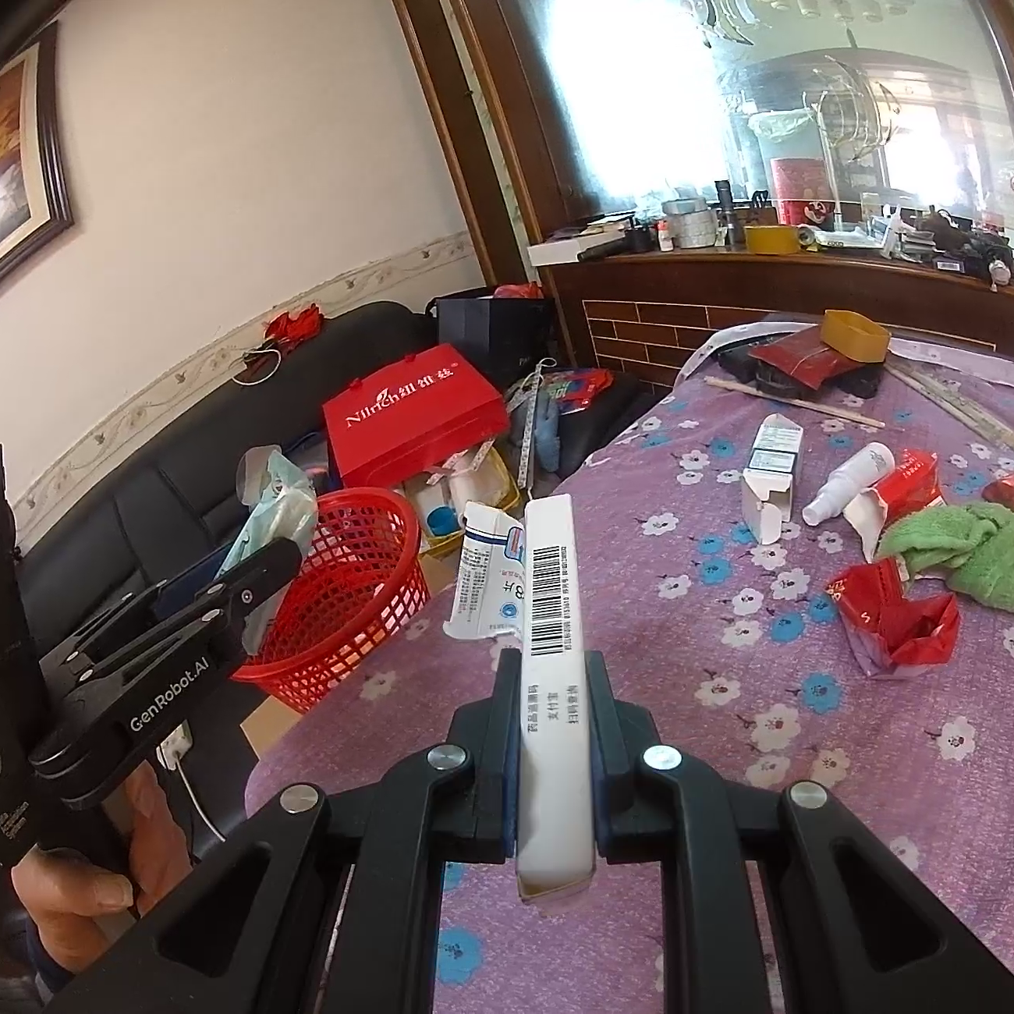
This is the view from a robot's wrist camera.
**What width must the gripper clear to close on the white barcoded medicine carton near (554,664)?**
0.6 inches

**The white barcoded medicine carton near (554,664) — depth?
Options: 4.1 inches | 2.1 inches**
4.1 inches

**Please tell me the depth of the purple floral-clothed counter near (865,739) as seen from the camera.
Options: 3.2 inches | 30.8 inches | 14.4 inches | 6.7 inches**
6.7 inches

